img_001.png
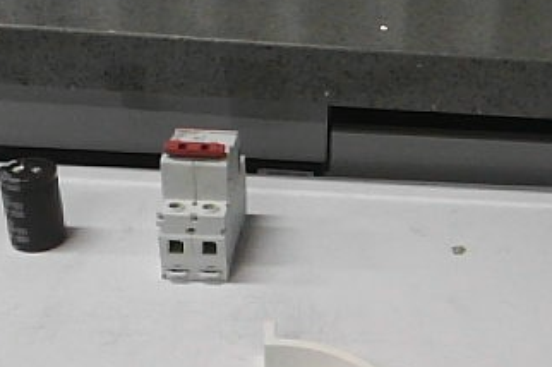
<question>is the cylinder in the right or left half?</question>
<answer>Left.</answer>
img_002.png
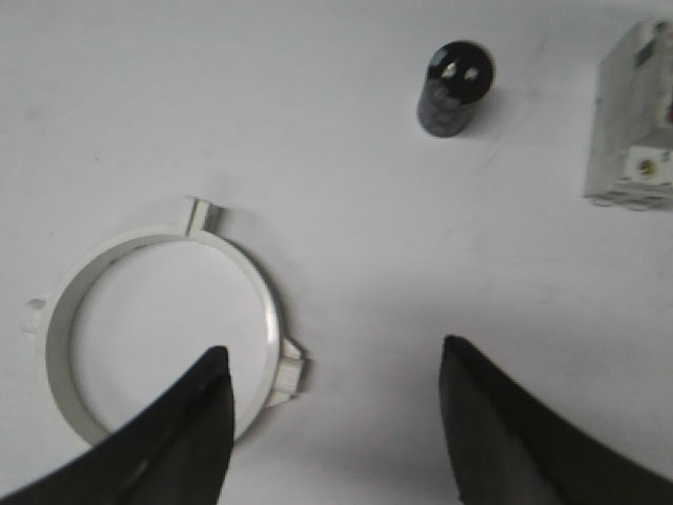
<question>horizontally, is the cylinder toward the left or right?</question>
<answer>Right.</answer>
